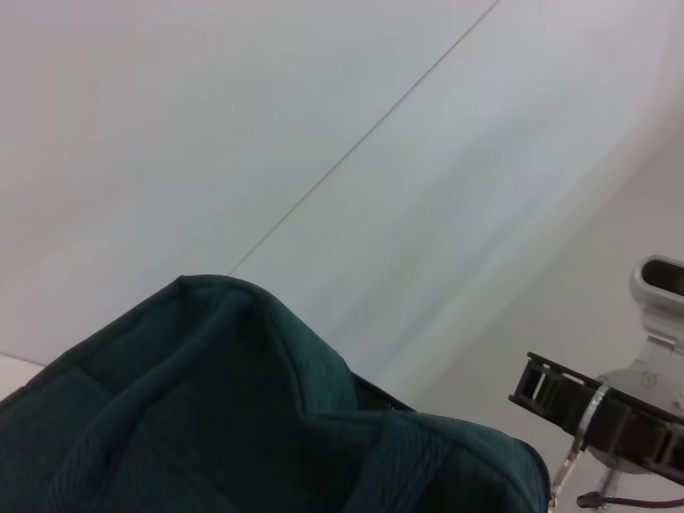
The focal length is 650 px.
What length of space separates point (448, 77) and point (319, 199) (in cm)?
18.9

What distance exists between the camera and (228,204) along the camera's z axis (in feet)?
1.868

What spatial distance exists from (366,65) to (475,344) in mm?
1198

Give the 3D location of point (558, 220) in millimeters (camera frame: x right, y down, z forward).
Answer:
(489, -85, 1436)

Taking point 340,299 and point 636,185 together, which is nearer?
point 340,299

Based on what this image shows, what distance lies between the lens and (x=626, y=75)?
1087mm

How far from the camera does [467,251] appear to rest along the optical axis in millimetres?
1129

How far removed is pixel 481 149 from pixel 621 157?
721 millimetres

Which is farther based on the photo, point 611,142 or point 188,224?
point 611,142

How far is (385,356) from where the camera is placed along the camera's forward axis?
1.201 m

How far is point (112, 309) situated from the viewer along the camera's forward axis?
1.825ft

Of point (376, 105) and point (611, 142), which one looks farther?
point (611, 142)

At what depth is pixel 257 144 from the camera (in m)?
0.543

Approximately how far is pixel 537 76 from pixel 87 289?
0.618m

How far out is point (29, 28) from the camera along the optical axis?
348 millimetres

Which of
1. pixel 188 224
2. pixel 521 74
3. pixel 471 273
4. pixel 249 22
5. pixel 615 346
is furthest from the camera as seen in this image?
pixel 615 346

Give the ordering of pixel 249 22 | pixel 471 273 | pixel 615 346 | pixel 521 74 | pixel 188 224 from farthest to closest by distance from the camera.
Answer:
pixel 615 346
pixel 471 273
pixel 521 74
pixel 188 224
pixel 249 22

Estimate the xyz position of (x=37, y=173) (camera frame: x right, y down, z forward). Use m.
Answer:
(-0.187, -0.054, 0.413)

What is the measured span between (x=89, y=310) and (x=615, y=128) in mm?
1066

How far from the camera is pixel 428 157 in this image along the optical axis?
0.779 m

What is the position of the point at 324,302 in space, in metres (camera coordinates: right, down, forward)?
(-0.015, 0.057, 0.850)

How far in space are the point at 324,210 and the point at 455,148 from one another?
0.731 feet

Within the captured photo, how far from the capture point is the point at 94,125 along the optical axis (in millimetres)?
419
